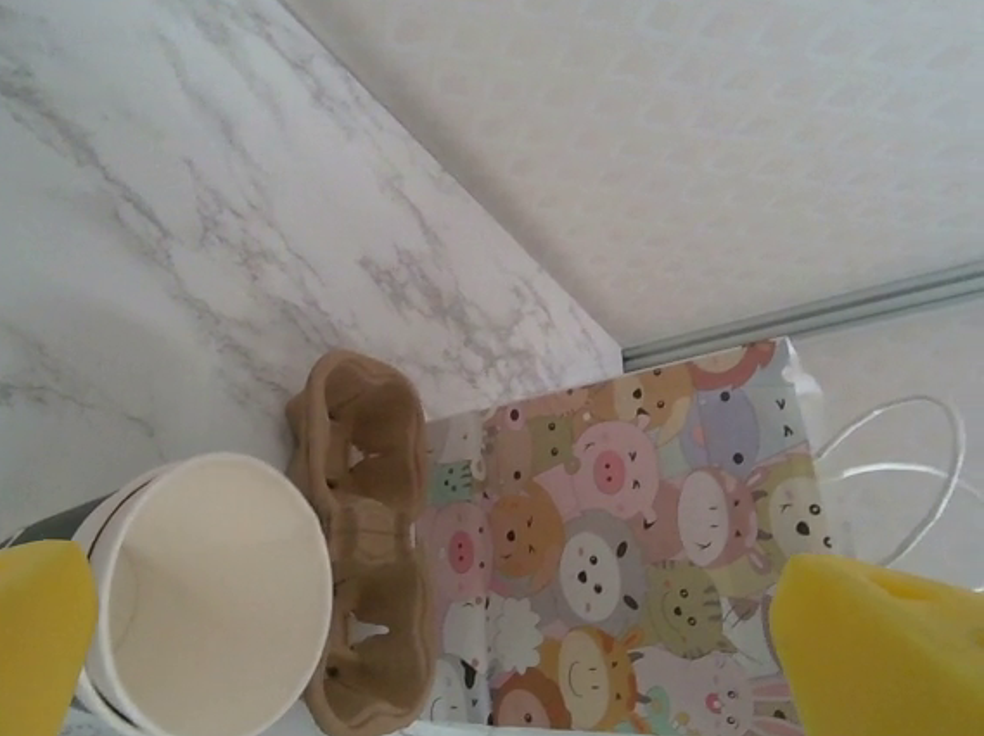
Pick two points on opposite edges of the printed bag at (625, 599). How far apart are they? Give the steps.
Real size ≈ 20.4 cm
Endpoints: (625, 377), (625, 731)
Apparent size = 731 - 377 = 354 px
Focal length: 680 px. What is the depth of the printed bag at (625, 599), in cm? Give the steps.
Depth = focal length · real size / apparent size = 680 · 20.4 / 354 = 39.2 cm
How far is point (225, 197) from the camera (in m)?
0.417
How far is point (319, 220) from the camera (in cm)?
48.7
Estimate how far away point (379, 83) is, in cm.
59.2
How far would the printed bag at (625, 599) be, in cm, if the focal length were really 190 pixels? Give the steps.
Depth = focal length · real size / apparent size = 190 · 20.4 / 354 = 10.9 cm
